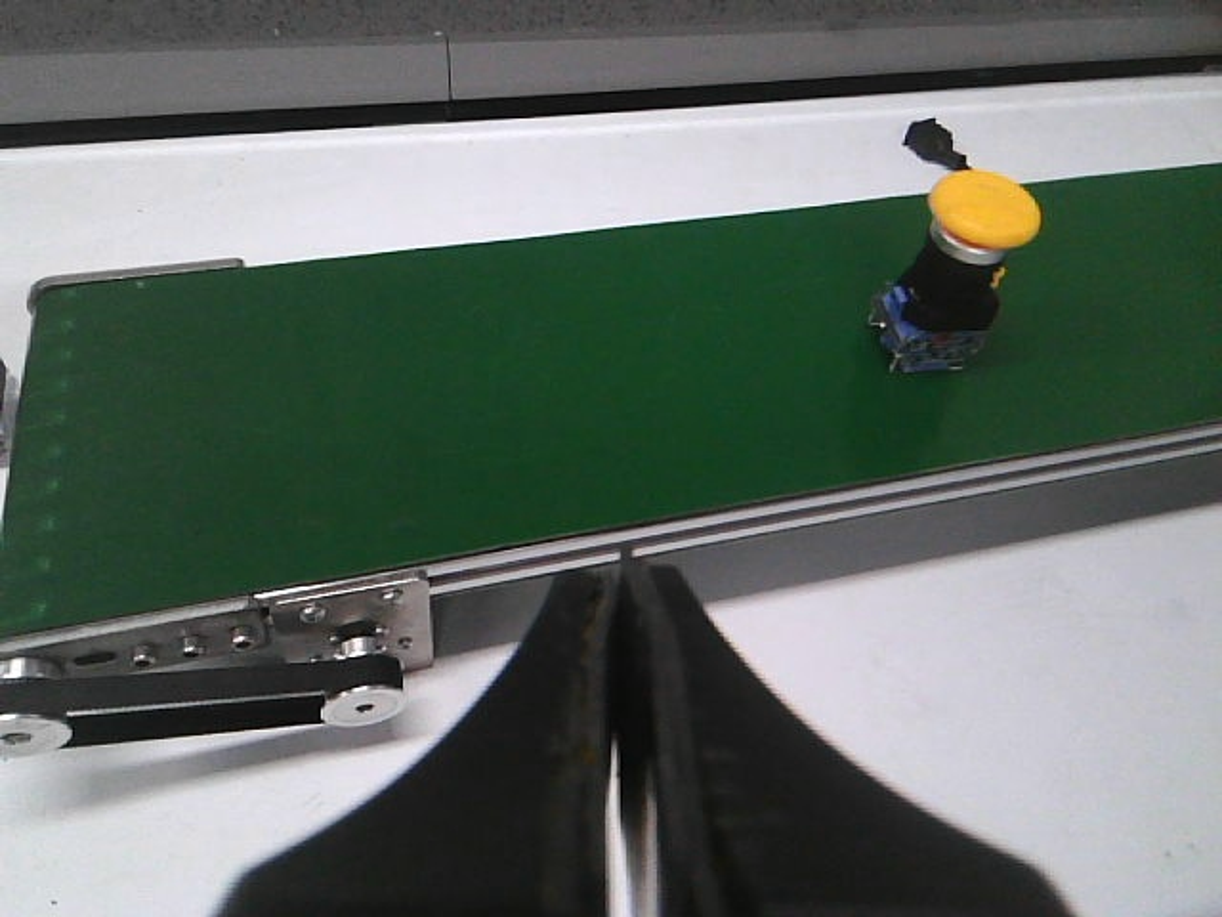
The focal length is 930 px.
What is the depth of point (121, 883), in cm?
29.9
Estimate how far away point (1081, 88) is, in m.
0.641
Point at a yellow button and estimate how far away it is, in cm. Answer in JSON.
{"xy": [978, 205], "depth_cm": 32.9}
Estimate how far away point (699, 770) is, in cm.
7.3
